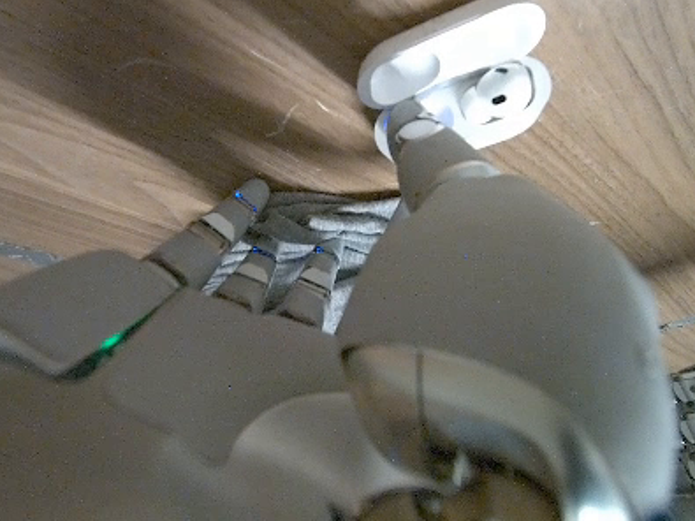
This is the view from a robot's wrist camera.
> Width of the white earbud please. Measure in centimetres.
Looks like 1.7cm.
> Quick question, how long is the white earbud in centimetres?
Probably 2.4cm.
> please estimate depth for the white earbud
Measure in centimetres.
13.3cm from the camera.
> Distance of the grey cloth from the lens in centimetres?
I'd say 18.3cm.
